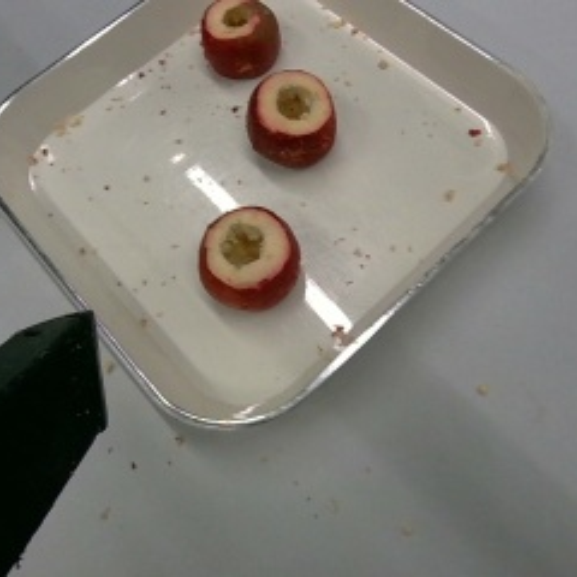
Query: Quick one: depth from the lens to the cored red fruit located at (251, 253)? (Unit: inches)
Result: 6.1
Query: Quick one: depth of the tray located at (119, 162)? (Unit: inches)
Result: 7.4
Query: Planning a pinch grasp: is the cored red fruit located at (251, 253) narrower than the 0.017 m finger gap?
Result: No
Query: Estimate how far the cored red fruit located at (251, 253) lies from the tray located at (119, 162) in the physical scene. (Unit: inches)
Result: 2.8
